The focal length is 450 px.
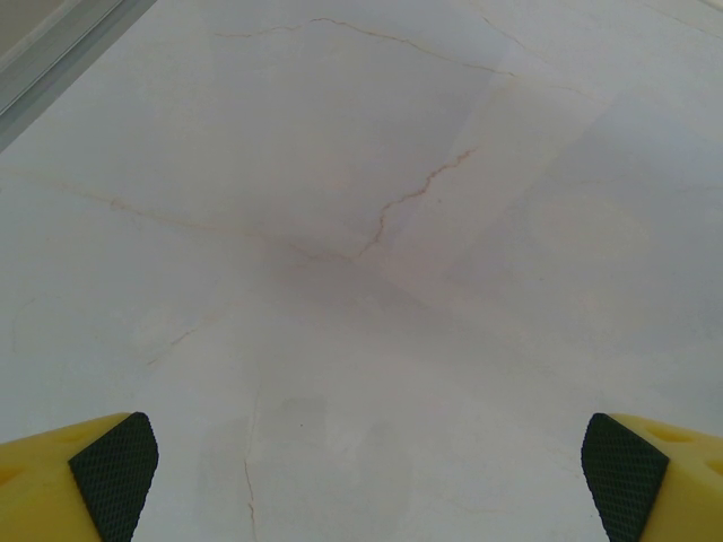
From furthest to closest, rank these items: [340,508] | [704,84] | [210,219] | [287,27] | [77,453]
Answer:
1. [704,84]
2. [287,27]
3. [210,219]
4. [340,508]
5. [77,453]

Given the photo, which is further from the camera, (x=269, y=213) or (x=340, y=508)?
(x=269, y=213)

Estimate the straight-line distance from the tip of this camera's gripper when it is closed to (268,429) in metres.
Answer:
0.113

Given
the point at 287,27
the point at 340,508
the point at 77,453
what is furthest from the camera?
the point at 287,27

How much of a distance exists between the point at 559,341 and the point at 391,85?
0.172 meters

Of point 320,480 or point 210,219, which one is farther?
point 210,219

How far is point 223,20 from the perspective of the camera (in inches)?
10.30

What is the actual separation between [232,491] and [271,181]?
0.147 meters

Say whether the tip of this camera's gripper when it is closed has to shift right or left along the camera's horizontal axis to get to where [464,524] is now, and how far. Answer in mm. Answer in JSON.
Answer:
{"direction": "right", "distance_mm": 43}

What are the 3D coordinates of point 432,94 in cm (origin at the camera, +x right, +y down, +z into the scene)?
(4.2, -10.5, 26.4)

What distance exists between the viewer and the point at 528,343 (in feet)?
0.727

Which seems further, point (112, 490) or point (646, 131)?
point (646, 131)

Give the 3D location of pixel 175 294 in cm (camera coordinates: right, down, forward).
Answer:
(-8.7, 1.1, 20.6)

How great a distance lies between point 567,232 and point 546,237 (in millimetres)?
14

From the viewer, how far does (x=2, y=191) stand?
21.1cm

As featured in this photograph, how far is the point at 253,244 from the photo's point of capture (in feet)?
0.719

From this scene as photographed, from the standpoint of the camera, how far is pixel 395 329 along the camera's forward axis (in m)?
0.215

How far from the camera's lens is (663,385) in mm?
225

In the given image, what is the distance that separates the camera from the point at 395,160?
0.246m

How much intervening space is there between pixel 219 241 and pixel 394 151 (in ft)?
0.349

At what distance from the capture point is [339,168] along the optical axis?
239 mm

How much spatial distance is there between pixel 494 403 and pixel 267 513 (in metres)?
0.112

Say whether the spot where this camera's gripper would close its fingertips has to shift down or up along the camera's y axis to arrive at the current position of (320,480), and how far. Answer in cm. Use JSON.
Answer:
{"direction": "down", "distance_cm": 5.5}

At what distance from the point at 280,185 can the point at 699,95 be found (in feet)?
0.944

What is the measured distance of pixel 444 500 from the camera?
0.193 m

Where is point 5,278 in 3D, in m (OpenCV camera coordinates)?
(-0.161, 0.004, 0.198)

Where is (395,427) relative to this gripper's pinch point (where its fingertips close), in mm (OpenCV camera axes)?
(14, 36, 107)
